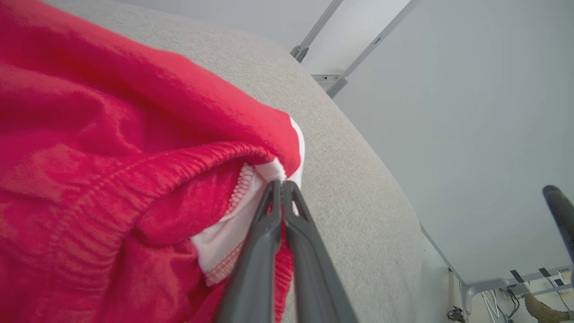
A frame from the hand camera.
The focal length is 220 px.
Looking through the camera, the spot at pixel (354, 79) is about 0.946 m away.
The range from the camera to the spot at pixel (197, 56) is 0.241 m.
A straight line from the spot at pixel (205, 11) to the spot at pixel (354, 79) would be 0.617 m long.
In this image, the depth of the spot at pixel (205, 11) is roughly 0.642 m.
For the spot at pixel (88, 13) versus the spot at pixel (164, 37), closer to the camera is the spot at pixel (88, 13).
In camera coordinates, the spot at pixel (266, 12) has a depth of 0.758 m.
